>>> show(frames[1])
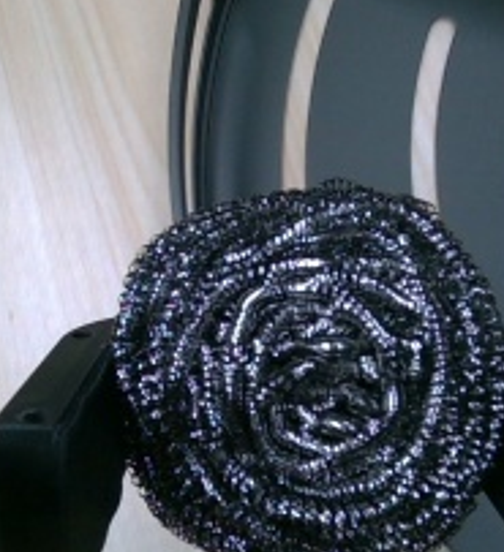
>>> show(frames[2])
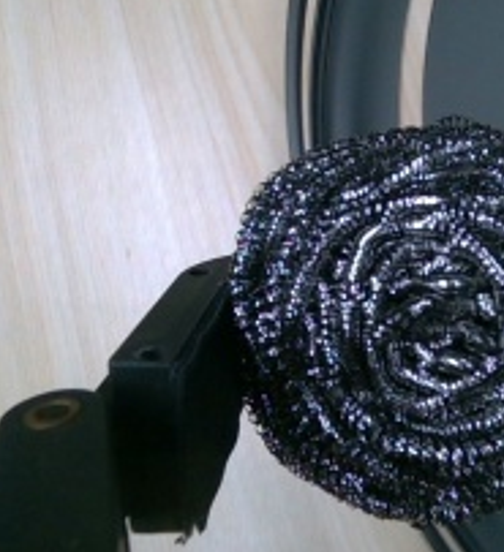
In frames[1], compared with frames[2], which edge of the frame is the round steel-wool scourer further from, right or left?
Right
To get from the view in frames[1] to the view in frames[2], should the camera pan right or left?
Left
